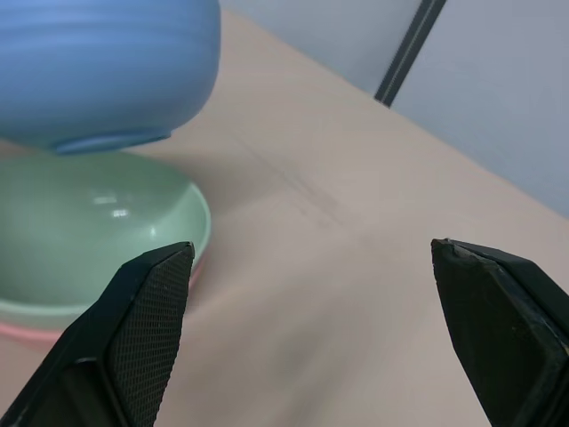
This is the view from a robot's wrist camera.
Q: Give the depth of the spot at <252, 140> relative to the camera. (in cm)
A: 40.8 centimetres
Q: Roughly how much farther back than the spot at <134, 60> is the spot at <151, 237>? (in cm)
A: 9.6 centimetres
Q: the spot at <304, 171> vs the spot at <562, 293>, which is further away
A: The spot at <304, 171>
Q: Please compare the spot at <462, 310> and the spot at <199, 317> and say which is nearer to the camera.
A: The spot at <462, 310>
